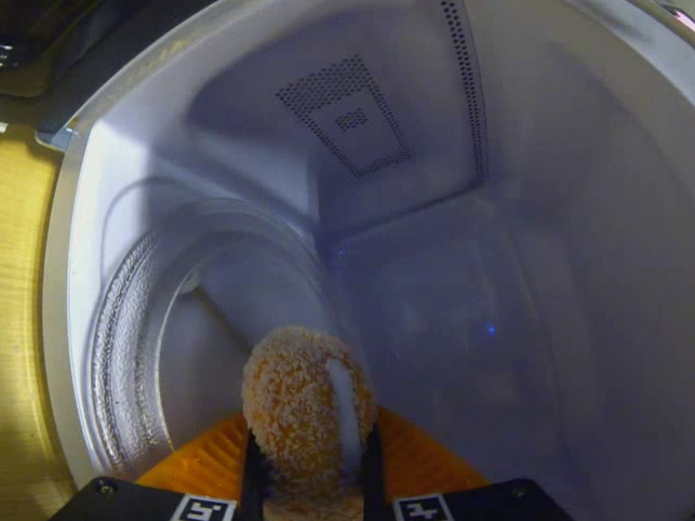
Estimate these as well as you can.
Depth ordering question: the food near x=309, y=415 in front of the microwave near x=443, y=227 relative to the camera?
Yes

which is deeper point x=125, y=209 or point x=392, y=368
Point x=392, y=368

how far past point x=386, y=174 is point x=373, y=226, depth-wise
58 mm

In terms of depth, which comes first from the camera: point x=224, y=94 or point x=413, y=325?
Point x=224, y=94

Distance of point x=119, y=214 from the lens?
115 mm

